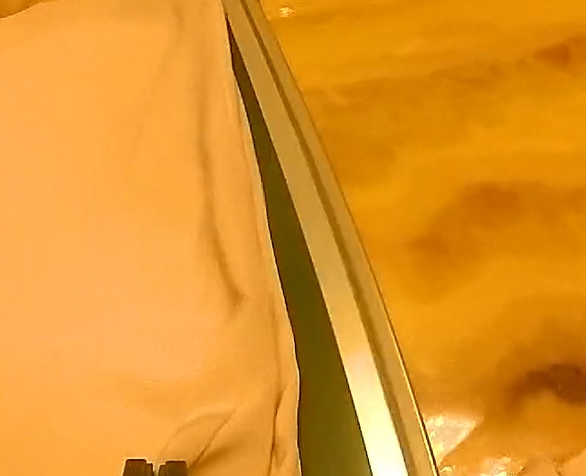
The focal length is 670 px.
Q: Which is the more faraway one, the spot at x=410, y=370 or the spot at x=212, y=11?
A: The spot at x=212, y=11.
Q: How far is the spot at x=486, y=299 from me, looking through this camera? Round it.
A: 22 centimetres.
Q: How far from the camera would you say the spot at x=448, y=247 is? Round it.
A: 24 centimetres.
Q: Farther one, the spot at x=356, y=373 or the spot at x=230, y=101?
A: The spot at x=230, y=101.
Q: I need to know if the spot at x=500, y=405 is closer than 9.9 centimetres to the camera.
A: No.
